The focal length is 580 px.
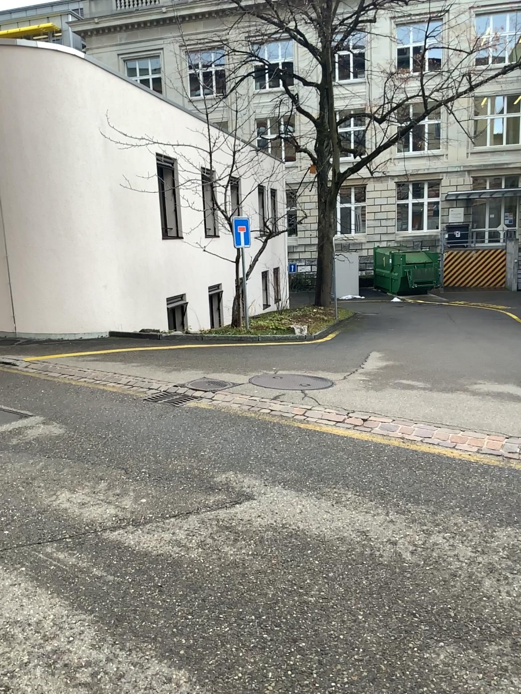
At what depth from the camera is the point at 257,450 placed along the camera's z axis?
4.32m

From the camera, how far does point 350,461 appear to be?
162 inches

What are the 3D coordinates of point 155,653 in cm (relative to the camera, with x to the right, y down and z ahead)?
(-40, 120, 220)

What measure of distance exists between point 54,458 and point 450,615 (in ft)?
9.22

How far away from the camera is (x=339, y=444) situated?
4.43 metres

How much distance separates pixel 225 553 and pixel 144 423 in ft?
7.25

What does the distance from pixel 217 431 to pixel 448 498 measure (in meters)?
1.96

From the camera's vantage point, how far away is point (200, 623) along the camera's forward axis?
236cm

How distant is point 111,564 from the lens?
2791mm

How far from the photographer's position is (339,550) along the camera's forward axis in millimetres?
2926

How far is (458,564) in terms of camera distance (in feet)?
9.19

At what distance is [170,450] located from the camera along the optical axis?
4301mm

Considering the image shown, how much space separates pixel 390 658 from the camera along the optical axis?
219 centimetres

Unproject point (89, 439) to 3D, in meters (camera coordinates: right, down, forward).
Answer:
(-1.31, 0.77, 4.47)

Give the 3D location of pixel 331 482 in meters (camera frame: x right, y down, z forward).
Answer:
(0.46, 0.93, 3.74)

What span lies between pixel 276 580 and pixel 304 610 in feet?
0.79

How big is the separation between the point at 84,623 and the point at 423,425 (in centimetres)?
326
